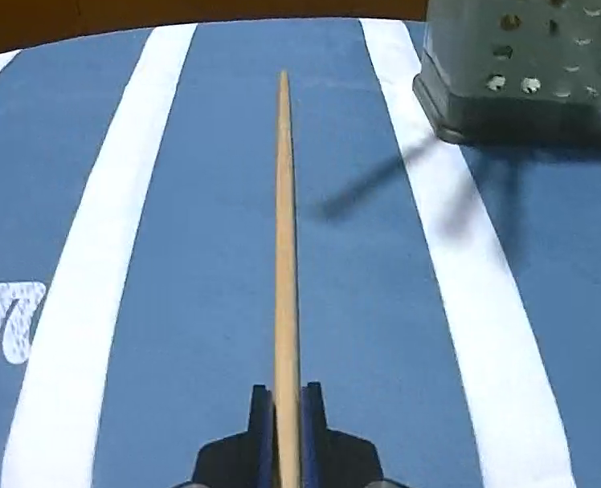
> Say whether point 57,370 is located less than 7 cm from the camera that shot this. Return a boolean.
false
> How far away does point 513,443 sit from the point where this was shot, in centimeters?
Estimated at 12.1 cm.
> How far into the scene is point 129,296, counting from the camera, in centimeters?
Point 129,296 sits about 15.4 cm away.
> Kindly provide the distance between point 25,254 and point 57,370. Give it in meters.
It comes to 0.056 m.
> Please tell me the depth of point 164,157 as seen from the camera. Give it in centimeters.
Estimated at 20.3 cm.
